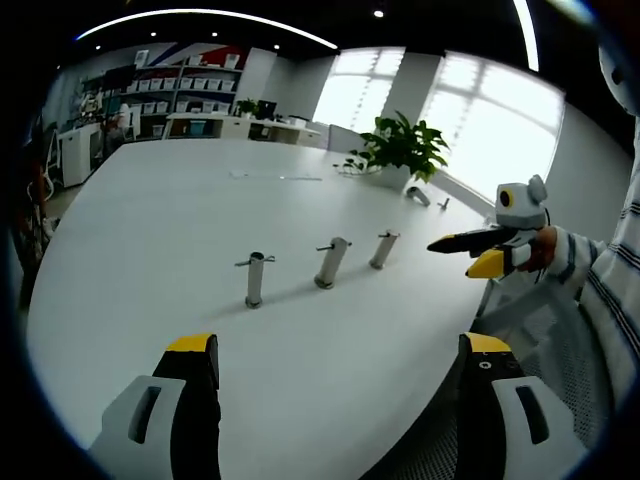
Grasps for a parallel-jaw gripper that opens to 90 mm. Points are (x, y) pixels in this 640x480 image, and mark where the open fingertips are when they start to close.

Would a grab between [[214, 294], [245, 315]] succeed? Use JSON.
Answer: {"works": false, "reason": "misses"}

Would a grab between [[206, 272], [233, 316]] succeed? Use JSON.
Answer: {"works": false, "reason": "misses"}

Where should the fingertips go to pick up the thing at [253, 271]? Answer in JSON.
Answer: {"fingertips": [[240, 272], [269, 289]]}

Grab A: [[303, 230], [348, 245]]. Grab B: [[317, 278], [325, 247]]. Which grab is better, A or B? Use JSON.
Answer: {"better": "B", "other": "misses"}

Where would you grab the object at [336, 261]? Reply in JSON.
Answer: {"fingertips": [[313, 249], [352, 275]]}

